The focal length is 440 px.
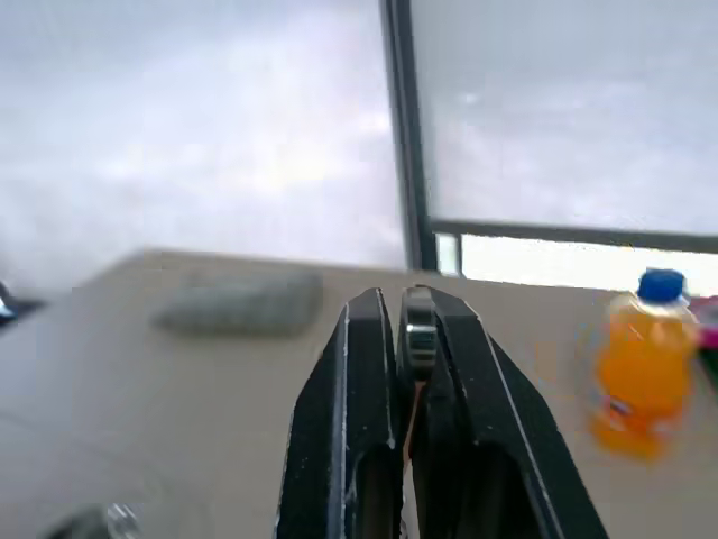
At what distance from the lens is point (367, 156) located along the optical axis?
2.623ft

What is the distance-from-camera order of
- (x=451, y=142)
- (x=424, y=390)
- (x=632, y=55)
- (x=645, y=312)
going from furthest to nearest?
1. (x=451, y=142)
2. (x=632, y=55)
3. (x=645, y=312)
4. (x=424, y=390)

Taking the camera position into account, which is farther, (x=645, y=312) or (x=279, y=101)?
(x=279, y=101)

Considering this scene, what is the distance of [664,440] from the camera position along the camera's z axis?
0.342 m

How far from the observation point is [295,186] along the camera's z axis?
0.885m

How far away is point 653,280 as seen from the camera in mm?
303

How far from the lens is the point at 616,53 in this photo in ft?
1.815

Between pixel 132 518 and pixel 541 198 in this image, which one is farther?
pixel 541 198

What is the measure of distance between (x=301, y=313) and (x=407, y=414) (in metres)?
0.509

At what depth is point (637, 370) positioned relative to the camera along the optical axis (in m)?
0.307

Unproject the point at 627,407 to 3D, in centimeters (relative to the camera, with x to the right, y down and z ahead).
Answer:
(19.8, 9.9, 32.3)

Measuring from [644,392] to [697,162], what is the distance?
413mm

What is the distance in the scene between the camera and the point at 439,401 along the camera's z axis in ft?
0.215

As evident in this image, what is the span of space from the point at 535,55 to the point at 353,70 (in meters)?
0.284

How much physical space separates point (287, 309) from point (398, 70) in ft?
1.375

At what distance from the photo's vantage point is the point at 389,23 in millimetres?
669

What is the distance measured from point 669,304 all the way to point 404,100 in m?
0.523

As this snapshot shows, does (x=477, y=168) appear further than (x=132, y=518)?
Yes

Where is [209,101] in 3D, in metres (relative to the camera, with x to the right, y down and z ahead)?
(-0.285, -0.331, 0.863)

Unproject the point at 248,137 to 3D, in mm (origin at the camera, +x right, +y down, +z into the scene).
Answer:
(-209, -262, 872)

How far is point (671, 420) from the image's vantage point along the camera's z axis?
0.331 meters

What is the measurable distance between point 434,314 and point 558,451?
2.7 centimetres

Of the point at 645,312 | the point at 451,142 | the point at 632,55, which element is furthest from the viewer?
the point at 451,142
